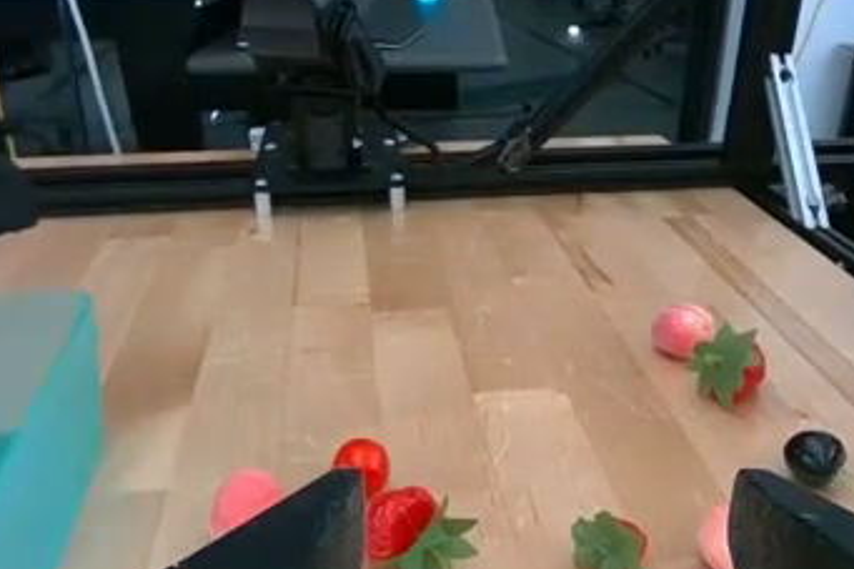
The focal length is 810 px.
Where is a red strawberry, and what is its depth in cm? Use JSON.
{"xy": [730, 357], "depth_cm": 39.7}
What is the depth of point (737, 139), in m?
0.698
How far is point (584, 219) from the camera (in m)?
0.641
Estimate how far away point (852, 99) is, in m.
3.320
